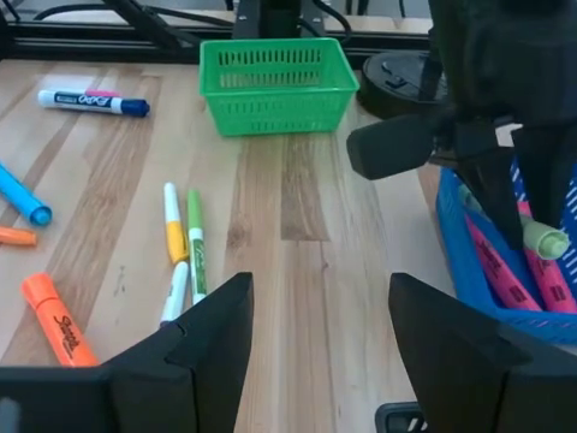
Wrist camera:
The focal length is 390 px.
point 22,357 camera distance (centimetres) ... 24.4
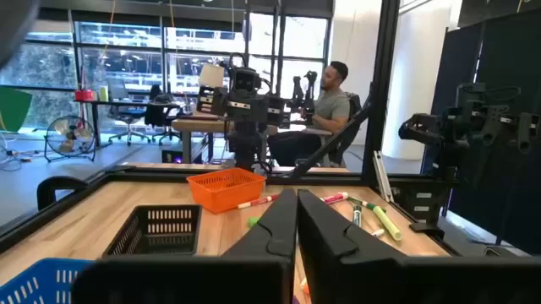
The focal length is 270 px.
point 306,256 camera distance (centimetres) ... 8.9
